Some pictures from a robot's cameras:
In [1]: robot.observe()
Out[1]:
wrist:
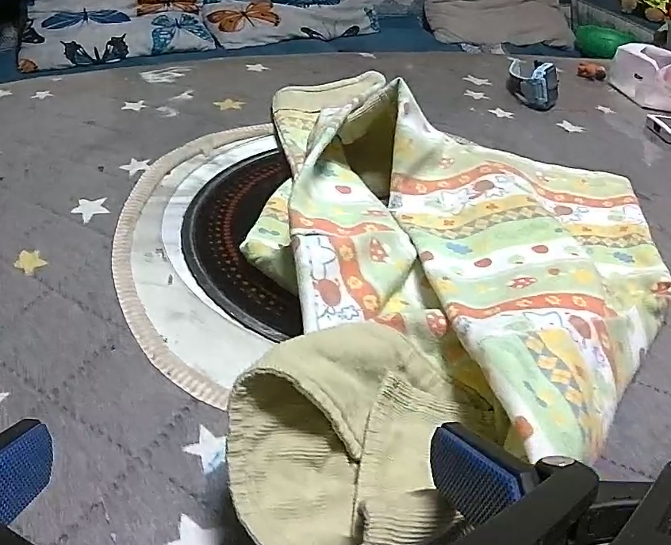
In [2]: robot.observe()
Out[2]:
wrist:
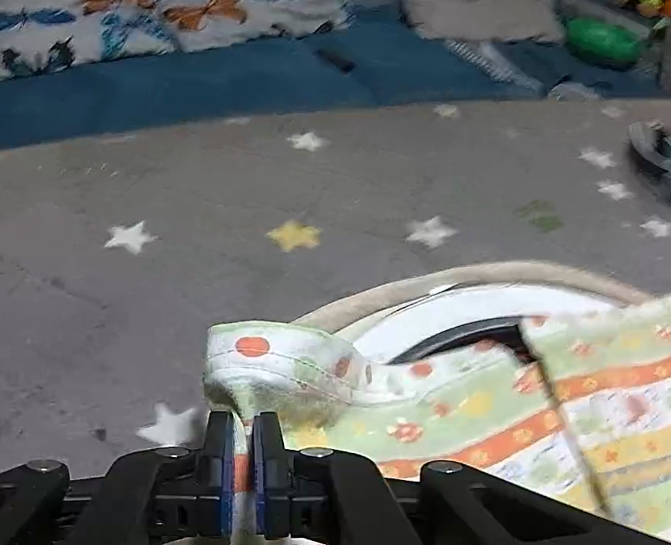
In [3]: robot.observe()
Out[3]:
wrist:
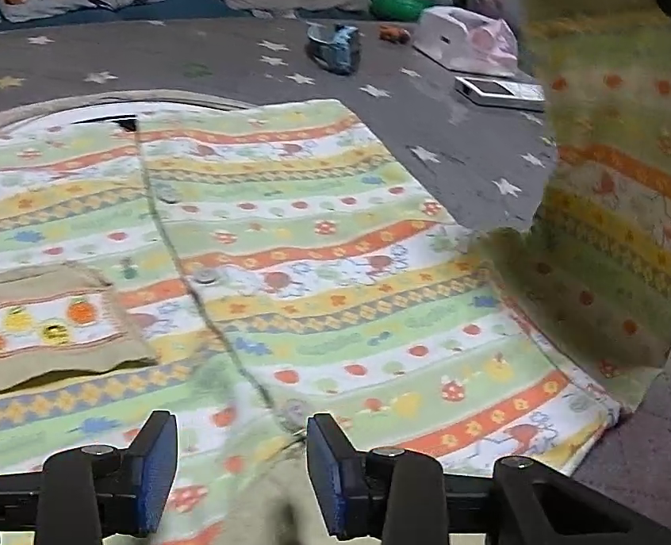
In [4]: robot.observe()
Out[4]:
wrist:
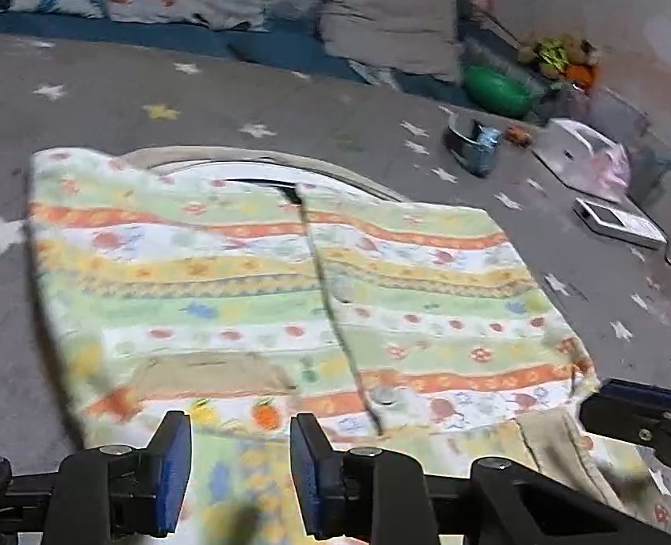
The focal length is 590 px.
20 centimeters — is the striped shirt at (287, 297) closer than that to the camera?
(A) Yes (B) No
(B) No
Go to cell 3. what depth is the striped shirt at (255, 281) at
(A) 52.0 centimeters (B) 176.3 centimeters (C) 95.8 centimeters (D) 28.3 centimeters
(D) 28.3 centimeters
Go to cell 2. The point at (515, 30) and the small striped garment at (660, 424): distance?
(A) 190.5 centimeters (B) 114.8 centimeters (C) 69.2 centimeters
(A) 190.5 centimeters
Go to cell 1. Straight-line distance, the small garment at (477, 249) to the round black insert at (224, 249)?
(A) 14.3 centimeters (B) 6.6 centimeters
(A) 14.3 centimeters
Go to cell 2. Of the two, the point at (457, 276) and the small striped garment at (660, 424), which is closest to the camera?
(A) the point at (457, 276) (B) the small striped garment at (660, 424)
(B) the small striped garment at (660, 424)
